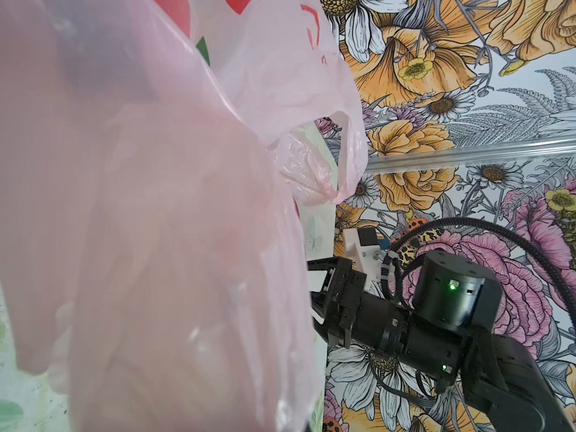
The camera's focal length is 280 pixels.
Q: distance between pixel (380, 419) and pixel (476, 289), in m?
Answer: Around 0.631 meters.
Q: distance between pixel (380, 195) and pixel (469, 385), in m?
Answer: Around 0.699 meters.
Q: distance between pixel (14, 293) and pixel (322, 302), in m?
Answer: Around 0.264 meters.
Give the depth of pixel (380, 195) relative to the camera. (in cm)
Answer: Around 94.9 centimeters.
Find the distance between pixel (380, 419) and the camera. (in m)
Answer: Around 0.765 meters.
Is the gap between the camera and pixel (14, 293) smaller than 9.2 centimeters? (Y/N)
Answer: N.
